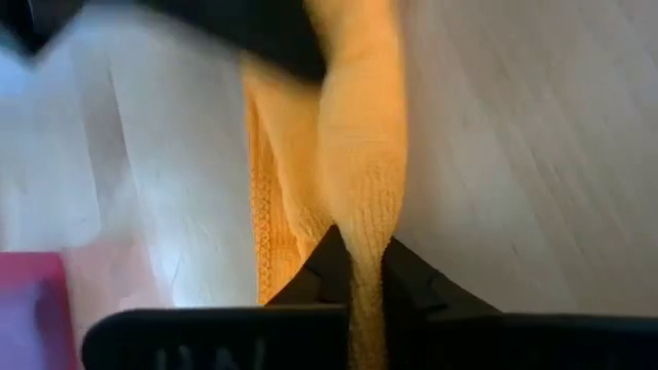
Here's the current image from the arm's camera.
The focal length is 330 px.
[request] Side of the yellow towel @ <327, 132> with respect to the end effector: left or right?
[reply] left
